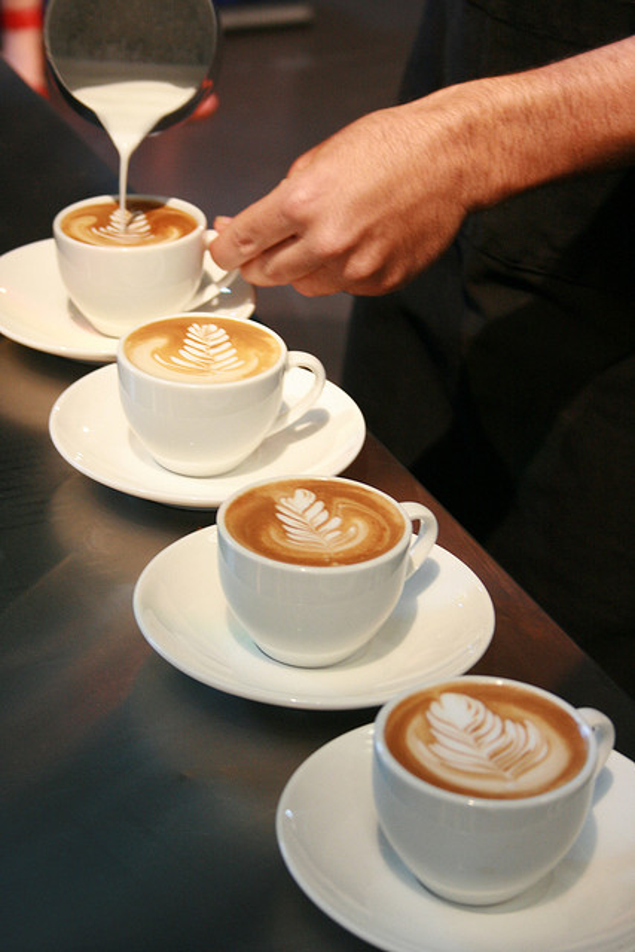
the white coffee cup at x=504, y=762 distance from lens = 26 in
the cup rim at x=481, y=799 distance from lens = 26 in
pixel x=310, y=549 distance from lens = 31 in
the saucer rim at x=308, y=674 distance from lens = 31 in
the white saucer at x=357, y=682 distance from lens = 31 in
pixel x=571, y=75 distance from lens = 43 in
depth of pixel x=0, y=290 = 46 in
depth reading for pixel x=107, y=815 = 28 in
